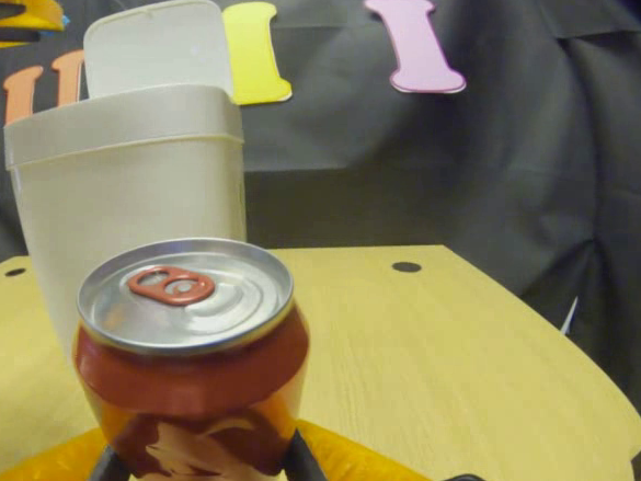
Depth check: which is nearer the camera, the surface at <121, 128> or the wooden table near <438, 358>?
surface at <121, 128>

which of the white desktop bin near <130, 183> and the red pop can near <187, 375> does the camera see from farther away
white desktop bin

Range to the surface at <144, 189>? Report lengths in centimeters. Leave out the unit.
22.8

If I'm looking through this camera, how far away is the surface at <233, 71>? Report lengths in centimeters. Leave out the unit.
65.7

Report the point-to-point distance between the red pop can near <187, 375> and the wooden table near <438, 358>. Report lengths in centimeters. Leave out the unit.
34.4

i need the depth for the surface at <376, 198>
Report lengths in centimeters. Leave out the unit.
72.6

